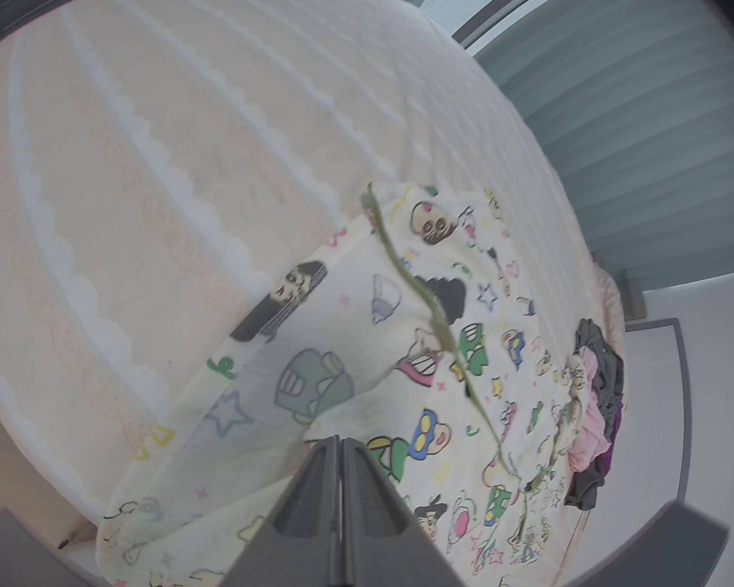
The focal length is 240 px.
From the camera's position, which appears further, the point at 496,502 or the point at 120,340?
the point at 496,502

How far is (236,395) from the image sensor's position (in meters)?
0.10

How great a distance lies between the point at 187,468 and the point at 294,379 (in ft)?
0.24

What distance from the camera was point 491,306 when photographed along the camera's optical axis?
22.5 centimetres

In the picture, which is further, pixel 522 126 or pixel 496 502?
pixel 522 126

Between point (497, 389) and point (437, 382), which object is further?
point (497, 389)

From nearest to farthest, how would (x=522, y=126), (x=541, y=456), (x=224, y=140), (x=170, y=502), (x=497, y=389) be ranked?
(x=170, y=502), (x=224, y=140), (x=497, y=389), (x=541, y=456), (x=522, y=126)

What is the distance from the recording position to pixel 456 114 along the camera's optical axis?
347 millimetres

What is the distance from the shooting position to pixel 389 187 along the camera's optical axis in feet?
0.61

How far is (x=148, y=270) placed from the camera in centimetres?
9.1

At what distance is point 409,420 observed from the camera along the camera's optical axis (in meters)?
0.14

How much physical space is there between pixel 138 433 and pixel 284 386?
0.08m

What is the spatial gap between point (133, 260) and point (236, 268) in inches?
2.15

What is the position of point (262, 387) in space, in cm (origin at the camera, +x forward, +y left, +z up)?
(11.0, 5.3, -4.8)

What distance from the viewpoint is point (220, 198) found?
120 millimetres

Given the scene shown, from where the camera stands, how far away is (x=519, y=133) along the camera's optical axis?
625 millimetres

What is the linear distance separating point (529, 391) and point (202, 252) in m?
0.36

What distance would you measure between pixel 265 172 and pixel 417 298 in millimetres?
139

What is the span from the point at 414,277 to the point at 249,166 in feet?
0.45

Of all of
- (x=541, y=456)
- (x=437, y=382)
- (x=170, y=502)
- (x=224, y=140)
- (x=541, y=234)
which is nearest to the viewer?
(x=170, y=502)

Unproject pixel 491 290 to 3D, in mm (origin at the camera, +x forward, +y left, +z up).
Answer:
(227, -123, 5)

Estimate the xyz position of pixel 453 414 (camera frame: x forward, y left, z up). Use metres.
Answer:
(0.178, -0.072, -0.096)

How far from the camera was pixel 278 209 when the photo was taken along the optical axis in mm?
139
